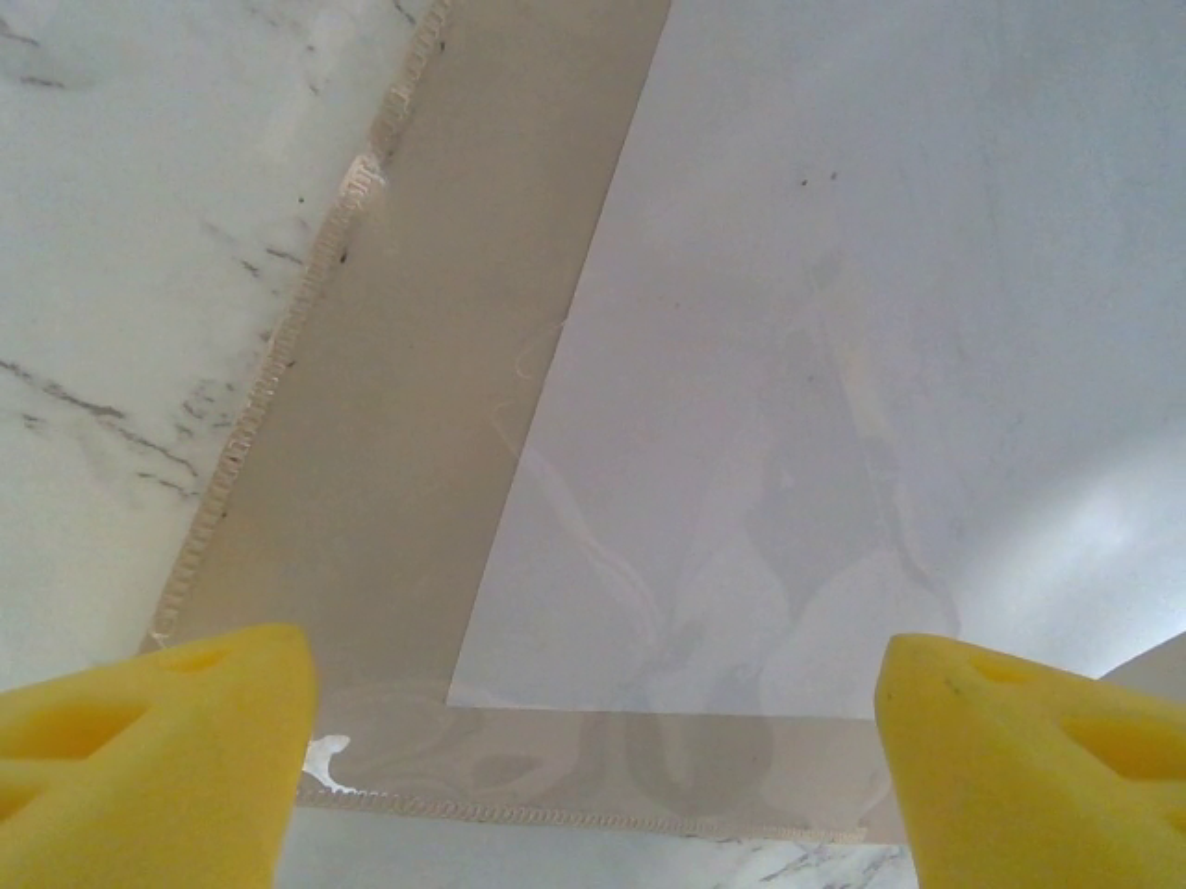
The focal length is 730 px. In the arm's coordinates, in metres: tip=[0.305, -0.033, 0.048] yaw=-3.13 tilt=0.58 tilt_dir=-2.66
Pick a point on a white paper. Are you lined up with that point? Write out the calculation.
White paper: pixel (862, 402)
Spot straight below the gripper: (491, 562)
Error right in the picture ≈ 0.086 m
Error up in the picture ≈ 0.021 m
Picture right, in the arm's axes = (cos(yaw), sin(yaw)) = (cos(-3.13), sin(-3.13)) = (-1.000, -0.012)
Picture up, in the arm's axes = (-sin(yaw), cos(yaw)) = (0.012, -1.000)
Move = error right × picture right + error up × picture up = 0.086 × (-1.000, -0.012) + 0.021 × (0.012, -1.000) = (-0.086, -0.022) m
Goal = tip + move = (0.305, -0.033) + (-0.086, -0.022) = (0.219, -0.055) m
Distance to move = √((-0.086)² + (-0.022)²) = 0.089 m
Lined up (within 0.02 m)? 0.089 ≥ 0.02, so no
